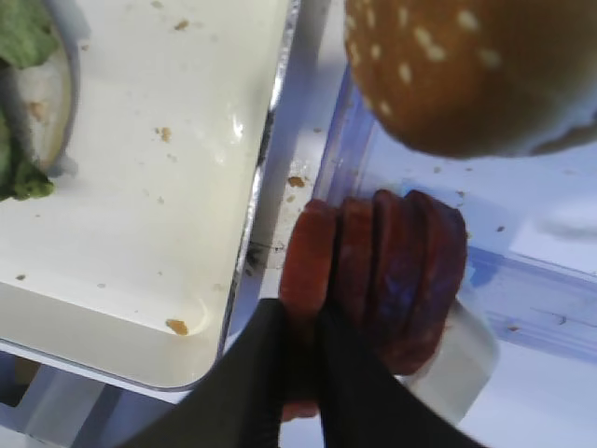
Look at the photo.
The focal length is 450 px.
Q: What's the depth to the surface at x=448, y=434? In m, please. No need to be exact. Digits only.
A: 0.06
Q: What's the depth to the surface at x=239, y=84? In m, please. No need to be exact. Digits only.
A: 0.16
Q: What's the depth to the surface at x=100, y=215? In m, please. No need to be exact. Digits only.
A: 0.19
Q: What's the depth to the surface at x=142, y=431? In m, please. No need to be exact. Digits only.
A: 0.07
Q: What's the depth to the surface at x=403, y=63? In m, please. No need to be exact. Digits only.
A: 0.07
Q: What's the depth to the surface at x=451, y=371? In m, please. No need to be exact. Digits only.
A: 0.13
